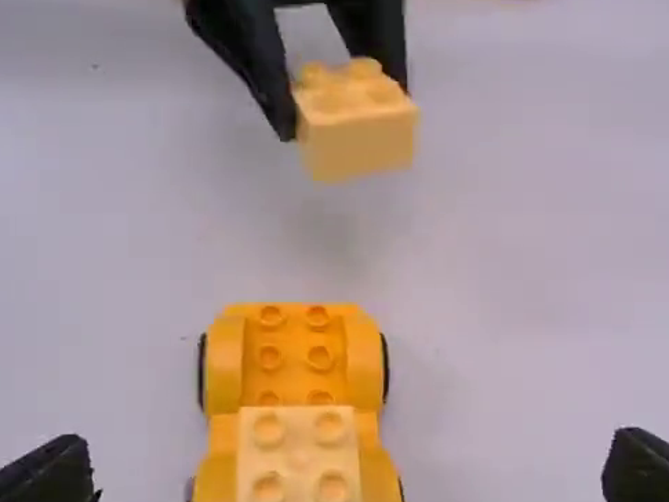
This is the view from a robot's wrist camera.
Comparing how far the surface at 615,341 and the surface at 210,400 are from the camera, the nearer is the surface at 210,400.
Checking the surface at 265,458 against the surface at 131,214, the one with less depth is the surface at 265,458.
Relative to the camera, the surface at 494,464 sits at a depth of 183 mm.
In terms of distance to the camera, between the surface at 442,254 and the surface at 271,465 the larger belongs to the surface at 442,254.
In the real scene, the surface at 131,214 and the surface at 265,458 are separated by 145 mm, point to point.
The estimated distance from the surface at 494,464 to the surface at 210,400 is 99 mm.
